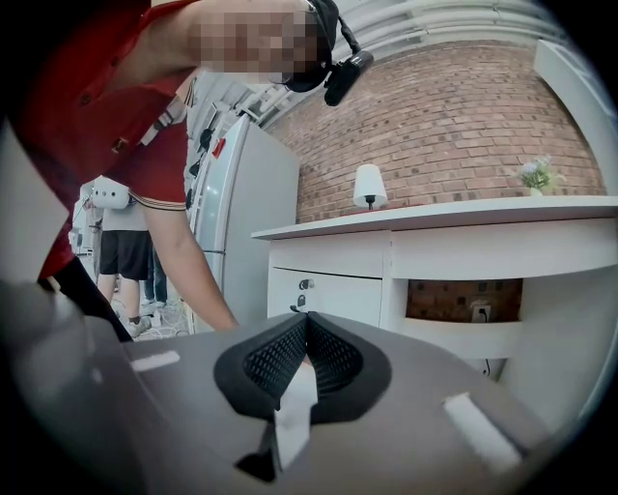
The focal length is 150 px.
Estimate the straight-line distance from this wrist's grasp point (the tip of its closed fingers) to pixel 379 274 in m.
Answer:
0.171

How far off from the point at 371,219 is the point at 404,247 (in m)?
0.082

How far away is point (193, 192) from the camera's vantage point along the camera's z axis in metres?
1.495

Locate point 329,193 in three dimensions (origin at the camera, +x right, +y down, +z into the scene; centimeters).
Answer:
(14.1, -36.1, 98.4)

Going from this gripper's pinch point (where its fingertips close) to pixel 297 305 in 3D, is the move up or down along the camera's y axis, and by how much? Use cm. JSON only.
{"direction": "down", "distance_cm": 7.4}

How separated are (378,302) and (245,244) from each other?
2.295ft

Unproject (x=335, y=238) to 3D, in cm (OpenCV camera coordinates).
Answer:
(5.1, -1.3, 28.4)

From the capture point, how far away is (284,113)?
1.557m

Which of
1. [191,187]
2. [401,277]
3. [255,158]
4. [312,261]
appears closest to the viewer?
[401,277]

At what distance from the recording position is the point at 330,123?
102.9cm

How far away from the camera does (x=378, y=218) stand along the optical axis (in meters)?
0.175

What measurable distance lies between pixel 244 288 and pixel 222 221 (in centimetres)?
36.4

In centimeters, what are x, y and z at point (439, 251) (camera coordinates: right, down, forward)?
(19.1, 1.0, 17.1)

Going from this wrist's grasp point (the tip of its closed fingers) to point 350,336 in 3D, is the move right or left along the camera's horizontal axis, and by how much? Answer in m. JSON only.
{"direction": "right", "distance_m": 0.030}

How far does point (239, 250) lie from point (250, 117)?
2265 mm

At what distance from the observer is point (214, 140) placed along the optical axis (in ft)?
3.317

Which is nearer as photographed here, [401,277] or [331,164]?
[401,277]

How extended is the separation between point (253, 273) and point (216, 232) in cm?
29.6

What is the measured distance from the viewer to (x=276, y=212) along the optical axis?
925 mm

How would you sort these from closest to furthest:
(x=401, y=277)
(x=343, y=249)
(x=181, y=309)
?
(x=401, y=277), (x=343, y=249), (x=181, y=309)

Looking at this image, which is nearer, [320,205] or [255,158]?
[255,158]

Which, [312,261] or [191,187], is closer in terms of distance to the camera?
[312,261]

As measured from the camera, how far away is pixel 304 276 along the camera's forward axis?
33.2 centimetres

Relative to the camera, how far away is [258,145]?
0.784m

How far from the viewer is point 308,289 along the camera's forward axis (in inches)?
12.60

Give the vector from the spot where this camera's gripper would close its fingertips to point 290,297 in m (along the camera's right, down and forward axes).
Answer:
(-0.043, 0.080, 0.250)

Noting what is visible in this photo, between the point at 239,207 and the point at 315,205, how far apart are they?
545mm
